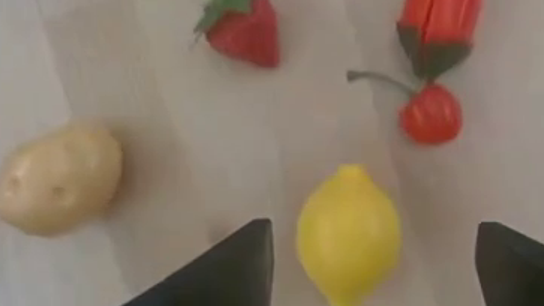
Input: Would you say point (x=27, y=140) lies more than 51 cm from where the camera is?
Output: no
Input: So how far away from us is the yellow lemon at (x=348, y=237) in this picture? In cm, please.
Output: 18.3 cm
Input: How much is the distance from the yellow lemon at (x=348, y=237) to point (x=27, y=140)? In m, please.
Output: 0.167 m
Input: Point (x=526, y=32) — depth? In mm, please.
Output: 204 mm
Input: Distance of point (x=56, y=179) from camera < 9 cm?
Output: no
